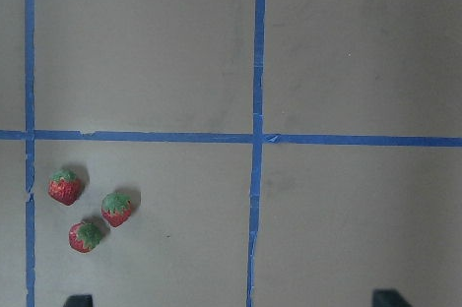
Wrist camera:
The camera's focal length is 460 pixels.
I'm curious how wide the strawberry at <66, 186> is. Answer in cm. 3.3 cm
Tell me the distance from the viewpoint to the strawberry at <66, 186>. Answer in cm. 46.9 cm
